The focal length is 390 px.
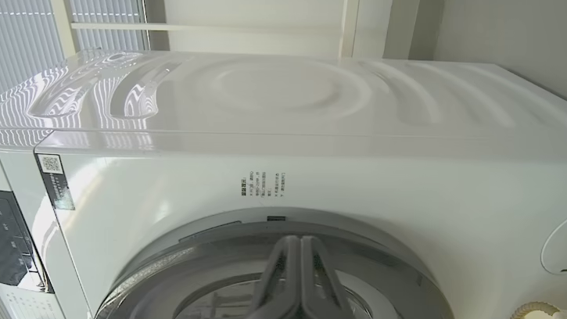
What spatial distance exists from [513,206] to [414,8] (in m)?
0.70

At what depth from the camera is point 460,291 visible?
45.1 cm

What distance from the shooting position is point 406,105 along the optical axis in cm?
47.9

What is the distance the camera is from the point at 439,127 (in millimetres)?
427

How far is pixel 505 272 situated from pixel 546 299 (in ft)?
0.28

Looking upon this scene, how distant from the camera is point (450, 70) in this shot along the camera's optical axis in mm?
633

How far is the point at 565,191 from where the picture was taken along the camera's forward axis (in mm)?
384

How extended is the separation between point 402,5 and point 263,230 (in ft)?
2.87

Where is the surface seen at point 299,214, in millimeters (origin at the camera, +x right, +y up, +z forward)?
(17, -56, 379)

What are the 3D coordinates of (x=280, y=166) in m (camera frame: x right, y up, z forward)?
(-0.002, -0.008, 0.367)

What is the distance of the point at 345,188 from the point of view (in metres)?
0.38

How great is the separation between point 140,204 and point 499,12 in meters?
0.74

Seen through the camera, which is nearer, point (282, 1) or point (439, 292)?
point (439, 292)

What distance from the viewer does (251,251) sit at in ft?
1.22

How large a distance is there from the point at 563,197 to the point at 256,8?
0.88m

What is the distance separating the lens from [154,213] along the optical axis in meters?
0.39

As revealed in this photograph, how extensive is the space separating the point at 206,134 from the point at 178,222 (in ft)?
0.32

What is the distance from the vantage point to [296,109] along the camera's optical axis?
17.98 inches

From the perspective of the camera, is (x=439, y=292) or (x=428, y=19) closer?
(x=439, y=292)

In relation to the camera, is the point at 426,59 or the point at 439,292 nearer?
the point at 439,292

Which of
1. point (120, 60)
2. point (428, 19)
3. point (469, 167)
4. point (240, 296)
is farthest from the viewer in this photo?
point (428, 19)

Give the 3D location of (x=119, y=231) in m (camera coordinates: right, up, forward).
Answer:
(-0.173, -0.077, 0.397)

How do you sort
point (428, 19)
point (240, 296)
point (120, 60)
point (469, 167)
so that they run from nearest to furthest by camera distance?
point (469, 167)
point (240, 296)
point (120, 60)
point (428, 19)
